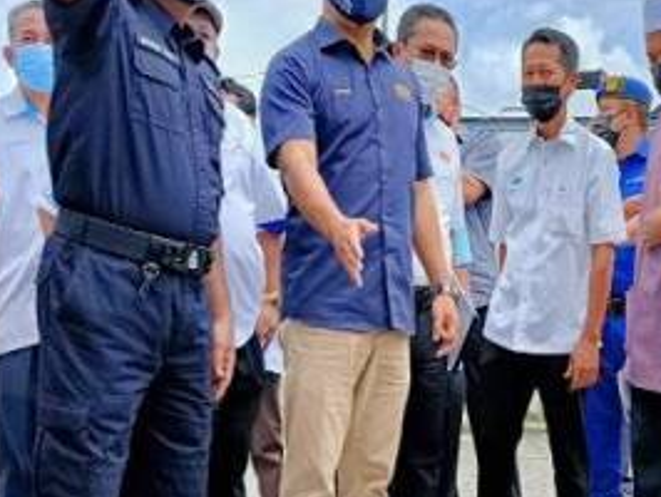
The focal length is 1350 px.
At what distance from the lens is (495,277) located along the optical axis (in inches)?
222

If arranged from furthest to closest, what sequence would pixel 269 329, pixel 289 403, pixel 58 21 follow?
pixel 269 329 → pixel 289 403 → pixel 58 21

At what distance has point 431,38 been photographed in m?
5.19

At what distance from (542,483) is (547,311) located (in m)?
3.66

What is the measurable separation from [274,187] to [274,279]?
36 cm

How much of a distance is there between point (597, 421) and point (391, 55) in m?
2.20

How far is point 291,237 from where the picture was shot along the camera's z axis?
3.97 m

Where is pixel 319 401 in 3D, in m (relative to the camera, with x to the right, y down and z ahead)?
(-0.03, 0.43, 3.78)

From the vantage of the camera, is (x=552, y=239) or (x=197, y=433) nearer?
(x=197, y=433)

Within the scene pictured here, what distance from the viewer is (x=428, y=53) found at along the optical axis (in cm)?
518

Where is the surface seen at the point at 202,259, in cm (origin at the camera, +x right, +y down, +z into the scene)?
(-32, 3, 341)

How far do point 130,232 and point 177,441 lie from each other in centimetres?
57

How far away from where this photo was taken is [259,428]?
587cm

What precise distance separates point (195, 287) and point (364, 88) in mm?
931

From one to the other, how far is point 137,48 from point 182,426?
95 cm

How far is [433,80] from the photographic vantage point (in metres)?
5.13

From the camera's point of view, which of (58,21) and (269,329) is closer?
(58,21)

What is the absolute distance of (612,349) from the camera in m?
5.61

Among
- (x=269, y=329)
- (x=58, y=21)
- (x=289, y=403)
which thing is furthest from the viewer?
(x=269, y=329)

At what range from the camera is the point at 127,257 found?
324cm

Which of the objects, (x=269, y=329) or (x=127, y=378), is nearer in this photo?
(x=127, y=378)

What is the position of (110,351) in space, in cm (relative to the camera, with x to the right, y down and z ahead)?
(-51, 24, 319)

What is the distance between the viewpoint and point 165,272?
3305 millimetres
